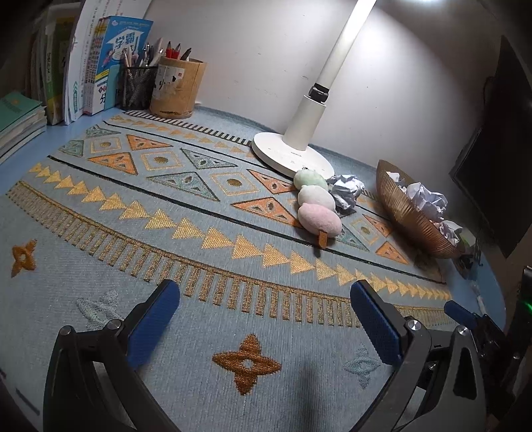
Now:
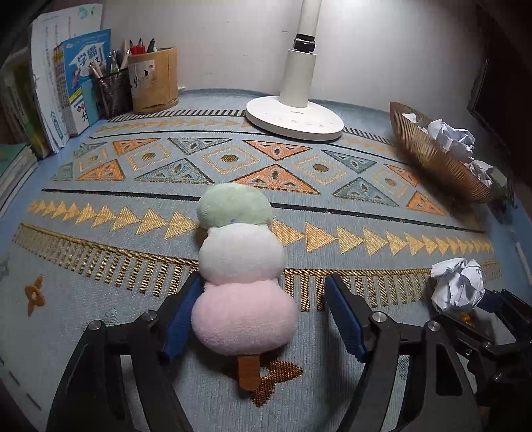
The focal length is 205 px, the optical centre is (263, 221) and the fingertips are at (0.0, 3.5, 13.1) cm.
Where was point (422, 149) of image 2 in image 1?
[398, 206]
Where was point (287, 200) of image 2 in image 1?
[279, 229]
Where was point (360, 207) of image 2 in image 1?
[337, 247]
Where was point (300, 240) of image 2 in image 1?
[285, 263]
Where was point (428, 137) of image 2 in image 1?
[405, 196]
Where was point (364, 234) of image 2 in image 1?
[337, 268]
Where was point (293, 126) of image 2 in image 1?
[291, 166]
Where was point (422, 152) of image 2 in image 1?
[398, 208]
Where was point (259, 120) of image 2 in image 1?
[263, 153]
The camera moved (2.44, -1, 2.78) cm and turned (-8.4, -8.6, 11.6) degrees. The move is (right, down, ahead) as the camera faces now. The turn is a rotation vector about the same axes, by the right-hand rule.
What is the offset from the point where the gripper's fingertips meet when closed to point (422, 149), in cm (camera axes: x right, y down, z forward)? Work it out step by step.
In image 1: (398, 206)
Lens distortion: too large to triangulate
Estimated depth ≈ 20.2 cm
Right of the camera ≈ 21.5 cm
Down from the camera ≈ -9.8 cm
Offset = (right, down, depth) - fingertips = (21.5, -9.8, 20.2) - (0.0, 3.5, 13.1) = (21.5, -13.3, 7.1) cm
If I closed now, would that point be between the fingertips? no
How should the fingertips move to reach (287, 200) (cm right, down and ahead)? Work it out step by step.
In image 1: (279, 229)
Lens distortion: small
Without the rotation = (279, 229) rotated by (8.4, 8.6, -11.6) degrees = (309, 192)
Parallax in x = 309 - 287 = 22 px
Pixels from centre = 309 - 263 = 46 px
Depth = (focal length * move right - pixels from centre * move ahead) / parallax = (205 * 2.44 - 46 * 2.78) / 22 = (500.2 - 127.88) / 22 = 372.32 / 22 = 16.9 cm
Right of the camera = (x - centre x) * depth / focal length = (287 - 263) * 16.9 / 205 = 2.0 cm
Down from the camera = (y - centre y) * depth / focal length = (200 - 221) * 16.9 / 205 = -1.7 cm
Offset = (right, down, depth) - fingertips = (2.0, -1.7, 16.9) - (0.0, 3.5, 13.1) = (2.0, -5.2, 3.8) cm
If I closed now, would that point be between the fingertips? no
